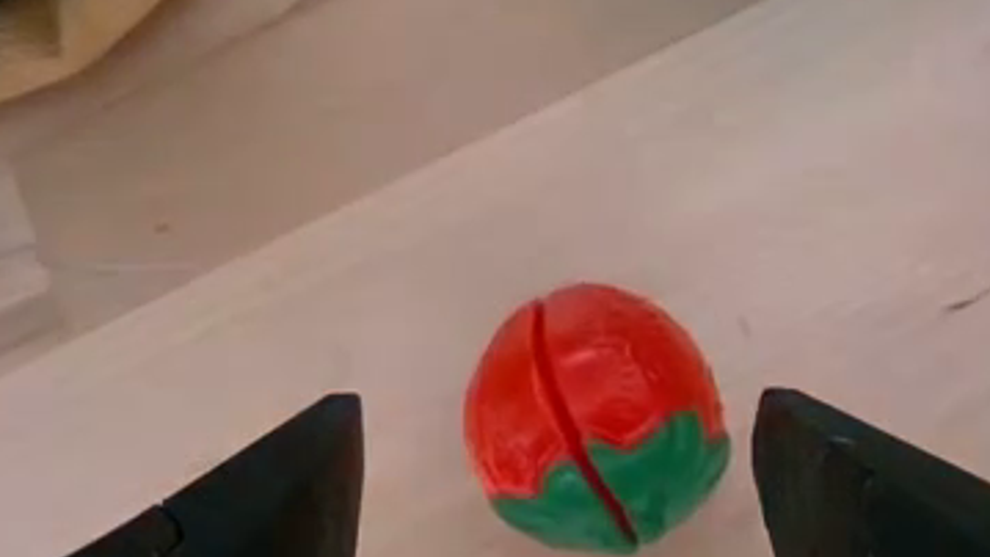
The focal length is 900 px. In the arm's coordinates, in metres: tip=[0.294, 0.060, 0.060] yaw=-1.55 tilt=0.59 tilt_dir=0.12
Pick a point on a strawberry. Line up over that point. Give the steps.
Strawberry: pixel (594, 414)
Going straight down, the gripper lands at: (536, 446)
Gap right in the picture ≈ 0.009 m
Gap up in the picture ≈ 0.005 m
Picture right, in the arm's axes = (cos(yaw), sin(yaw)) = (cos(-1.55), sin(-1.55)) = (0.021, -1.000)
Picture up, in the arm's axes = (-sin(yaw), cos(yaw)) = (1.000, 0.021)
Move = gap right × picture right + gap up × picture up = 0.009 × (0.021, -1.000) + 0.005 × (1.000, 0.021) = (0.005, -0.009) m
Target = tip + move = (0.294, 0.060) + (0.005, -0.009) = (0.299, 0.051) m
Length of the move = √(0.005² + (-0.009)²) = 0.010 m
Already lined up (within 0.02 m)? 0.010 < 0.02, so yes
